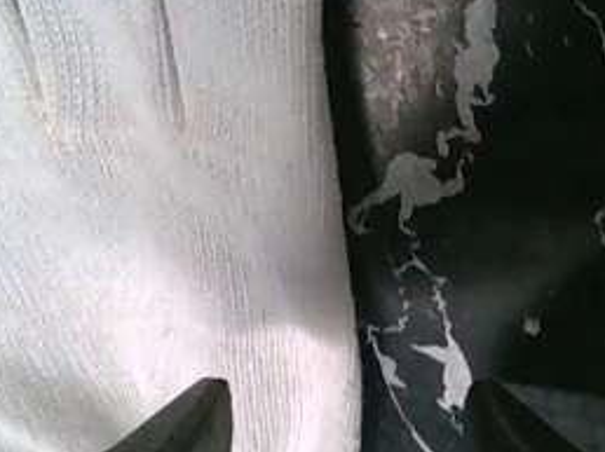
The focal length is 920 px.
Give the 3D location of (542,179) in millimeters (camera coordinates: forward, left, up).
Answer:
(128, -34, 7)

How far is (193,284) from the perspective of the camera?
0.159m

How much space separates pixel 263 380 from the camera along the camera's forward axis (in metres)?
0.165

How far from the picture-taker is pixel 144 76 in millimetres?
139

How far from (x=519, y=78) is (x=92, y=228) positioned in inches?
3.10

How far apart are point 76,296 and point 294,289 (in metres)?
0.046

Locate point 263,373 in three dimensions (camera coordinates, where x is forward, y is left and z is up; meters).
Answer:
(0.164, 0.007, -0.026)

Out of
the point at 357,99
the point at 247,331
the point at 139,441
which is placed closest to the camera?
the point at 139,441

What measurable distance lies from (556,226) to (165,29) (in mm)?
63

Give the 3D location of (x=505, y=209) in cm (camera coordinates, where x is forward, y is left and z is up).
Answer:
(13.3, -3.0, 0.2)

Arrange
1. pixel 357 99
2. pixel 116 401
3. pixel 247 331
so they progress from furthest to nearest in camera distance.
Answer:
pixel 116 401 > pixel 247 331 > pixel 357 99

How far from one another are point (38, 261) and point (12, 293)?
0.036ft

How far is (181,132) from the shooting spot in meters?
0.142

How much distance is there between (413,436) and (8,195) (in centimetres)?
8.5

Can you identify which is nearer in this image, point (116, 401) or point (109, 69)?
point (109, 69)

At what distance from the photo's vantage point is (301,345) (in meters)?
0.158

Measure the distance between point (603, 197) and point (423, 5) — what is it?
36 mm

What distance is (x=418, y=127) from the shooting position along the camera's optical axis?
0.132 meters

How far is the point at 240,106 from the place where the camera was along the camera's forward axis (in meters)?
0.134

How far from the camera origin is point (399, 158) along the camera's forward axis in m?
0.137

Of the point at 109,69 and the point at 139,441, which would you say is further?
the point at 109,69

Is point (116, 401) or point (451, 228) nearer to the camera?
point (451, 228)

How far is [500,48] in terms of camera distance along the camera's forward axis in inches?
4.71
